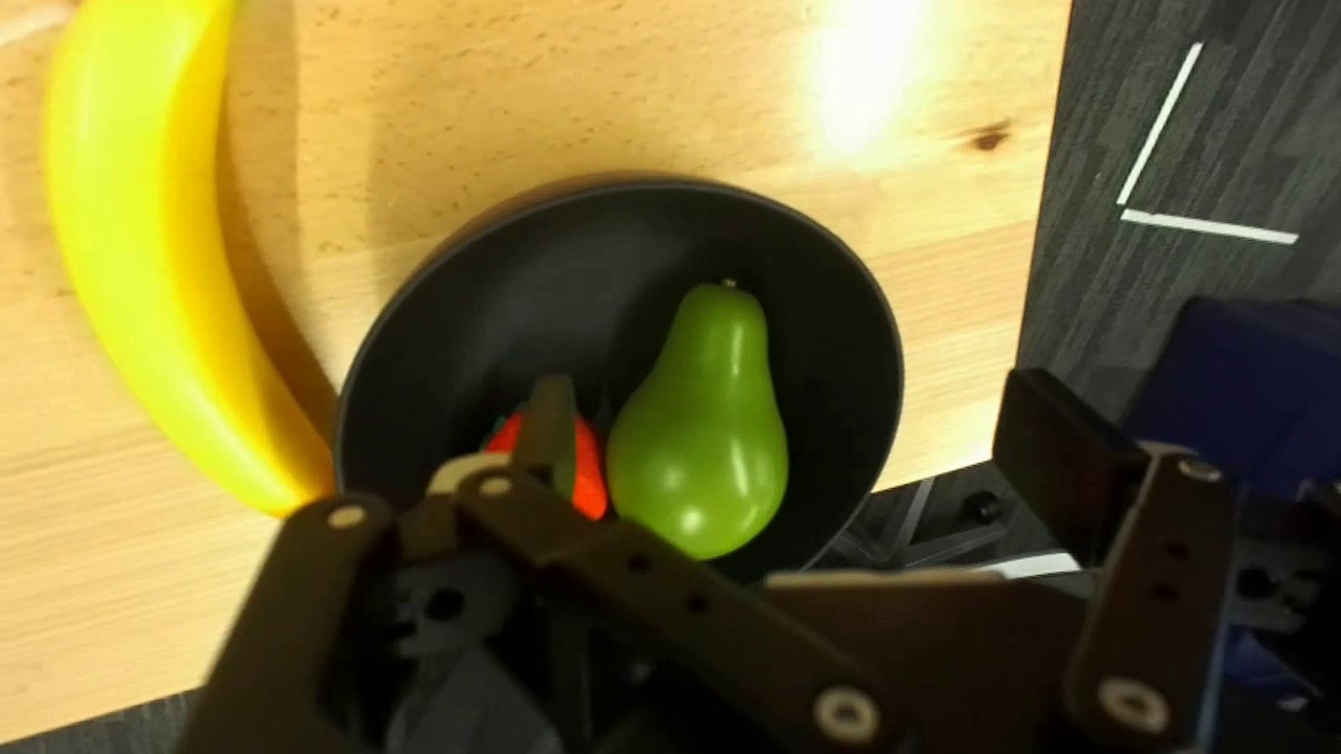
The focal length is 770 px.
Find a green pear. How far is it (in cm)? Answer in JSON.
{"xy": [696, 453], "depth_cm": 28.2}
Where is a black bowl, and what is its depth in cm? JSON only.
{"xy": [542, 296], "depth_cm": 28.6}
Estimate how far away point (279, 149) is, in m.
0.24
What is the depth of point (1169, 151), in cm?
123.1
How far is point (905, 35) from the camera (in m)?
0.28
